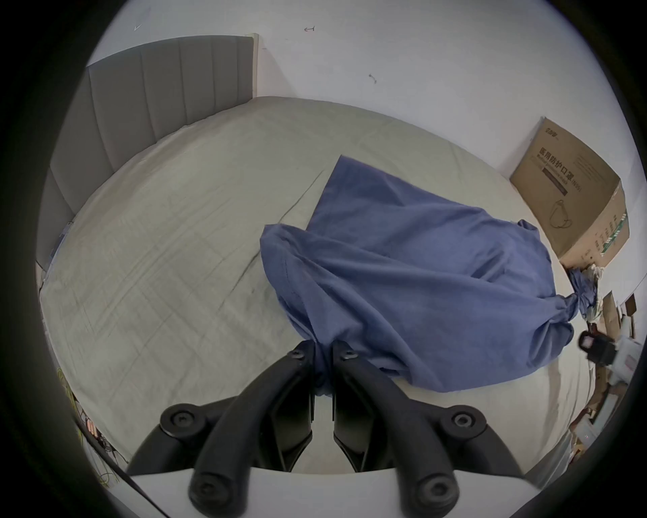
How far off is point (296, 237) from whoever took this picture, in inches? The depth is 7.2 inches.
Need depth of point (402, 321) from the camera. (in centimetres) Its depth is about 16.1 centimetres.
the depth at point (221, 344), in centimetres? Around 12.9 centimetres.
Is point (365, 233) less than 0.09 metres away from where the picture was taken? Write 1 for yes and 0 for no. 0
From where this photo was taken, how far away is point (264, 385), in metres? It's about 0.063 metres away.
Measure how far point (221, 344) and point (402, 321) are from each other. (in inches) Around 6.2 inches.
